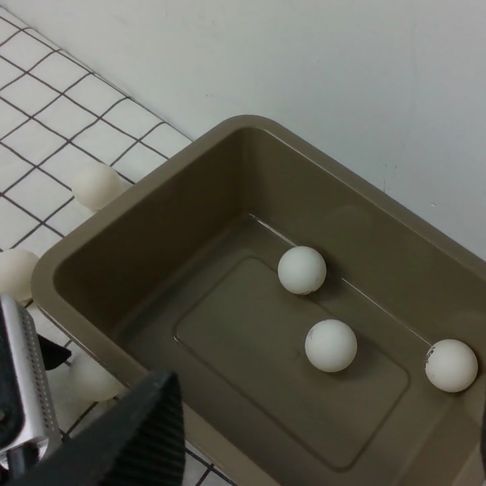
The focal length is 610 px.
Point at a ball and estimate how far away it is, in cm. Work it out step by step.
Location: (330, 341)
Edges: (331, 319), (331, 372)
Size in the image = 372 - 319 = 53 px
Real size ≈ 4.0 cm
Distance = focal length · real size / size in the image = 610 · 4.0 / 53 = 46.0 cm
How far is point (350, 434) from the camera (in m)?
0.461
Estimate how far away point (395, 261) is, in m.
0.490
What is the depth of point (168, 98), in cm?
58.7
